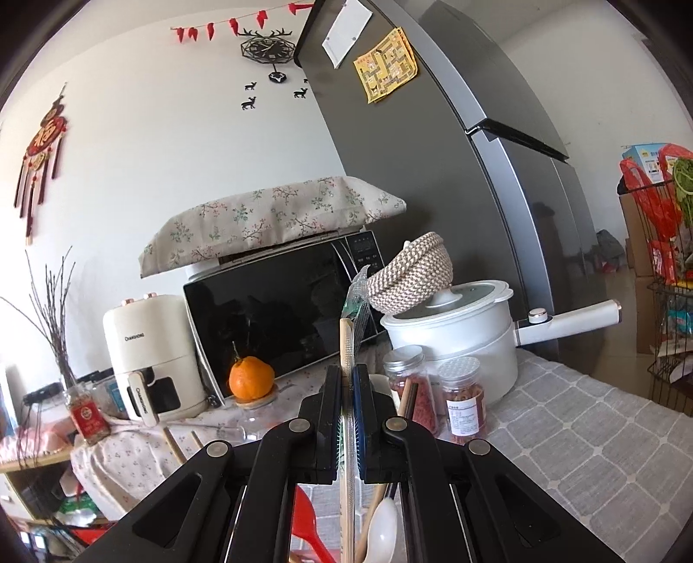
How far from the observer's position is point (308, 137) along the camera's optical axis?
36.02 inches

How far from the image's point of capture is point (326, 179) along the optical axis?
1.859ft

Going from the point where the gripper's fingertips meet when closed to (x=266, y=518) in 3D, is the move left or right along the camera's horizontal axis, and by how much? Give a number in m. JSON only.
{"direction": "left", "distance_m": 0.018}

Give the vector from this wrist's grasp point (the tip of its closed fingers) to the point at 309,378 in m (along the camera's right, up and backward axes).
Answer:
(-0.089, -0.127, -0.445)

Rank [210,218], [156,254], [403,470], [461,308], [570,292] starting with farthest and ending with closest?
[570,292]
[210,218]
[156,254]
[461,308]
[403,470]

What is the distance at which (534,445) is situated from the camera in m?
0.242

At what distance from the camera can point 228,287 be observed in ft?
1.580

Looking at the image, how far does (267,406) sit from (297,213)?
0.385 m

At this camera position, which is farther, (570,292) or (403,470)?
(570,292)

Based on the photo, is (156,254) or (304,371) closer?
(156,254)

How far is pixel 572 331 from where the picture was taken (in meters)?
0.314

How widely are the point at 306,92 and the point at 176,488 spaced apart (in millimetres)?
1362

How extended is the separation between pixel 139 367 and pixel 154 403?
0.280 feet

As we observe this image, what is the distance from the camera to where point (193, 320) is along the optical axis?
449 mm

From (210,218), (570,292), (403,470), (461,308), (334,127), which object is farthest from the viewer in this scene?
(334,127)

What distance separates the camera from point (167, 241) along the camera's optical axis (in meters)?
0.400

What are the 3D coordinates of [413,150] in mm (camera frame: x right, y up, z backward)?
(176, 421, -624)

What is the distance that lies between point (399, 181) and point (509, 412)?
66.4cm

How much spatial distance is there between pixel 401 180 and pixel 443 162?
17.2 cm

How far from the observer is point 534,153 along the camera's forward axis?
50.7 cm

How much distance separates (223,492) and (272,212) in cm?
52.8

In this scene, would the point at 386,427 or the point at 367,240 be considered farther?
the point at 367,240

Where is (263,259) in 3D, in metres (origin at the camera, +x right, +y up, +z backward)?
(-0.172, 0.091, -0.513)

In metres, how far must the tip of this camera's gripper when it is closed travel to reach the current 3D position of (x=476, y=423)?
0.263

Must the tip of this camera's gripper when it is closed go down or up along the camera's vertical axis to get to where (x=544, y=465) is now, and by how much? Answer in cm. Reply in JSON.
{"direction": "down", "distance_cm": 15.0}

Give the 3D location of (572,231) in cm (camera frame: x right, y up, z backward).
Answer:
(67.8, 22.0, -57.2)

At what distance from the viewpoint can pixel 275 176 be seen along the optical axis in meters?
0.859
